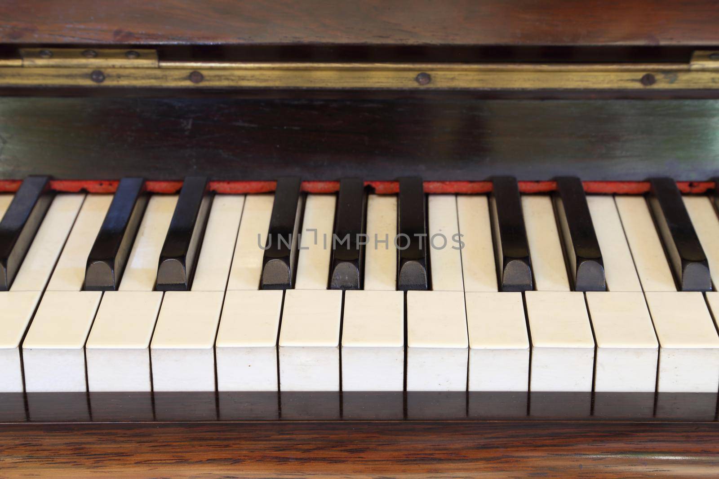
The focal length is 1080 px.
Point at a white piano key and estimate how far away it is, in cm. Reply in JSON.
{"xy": [559, 341], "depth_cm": 41.9}
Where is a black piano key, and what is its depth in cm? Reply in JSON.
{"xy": [579, 235], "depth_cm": 45.5}
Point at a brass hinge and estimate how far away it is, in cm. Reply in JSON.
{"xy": [89, 58], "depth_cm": 46.2}
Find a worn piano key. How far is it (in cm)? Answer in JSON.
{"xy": [131, 311], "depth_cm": 43.3}
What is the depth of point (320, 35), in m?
0.44
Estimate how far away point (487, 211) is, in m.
0.48
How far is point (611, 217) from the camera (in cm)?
48.0
